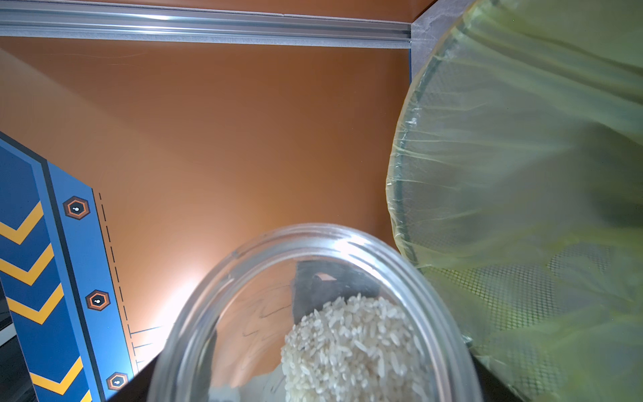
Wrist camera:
Looking at this photo, what's the depth of the point at x=577, y=223?
A) 15 cm B) 24 cm
B)
From where the camera stands, is the point at x=170, y=247 or the point at x=201, y=343 closer?
A) the point at x=170, y=247 B) the point at x=201, y=343
B)
Work out how far the point at x=485, y=251 is from the camera's viewpoint.
A) 43 cm B) 81 cm C) 155 cm D) 22 cm
D)
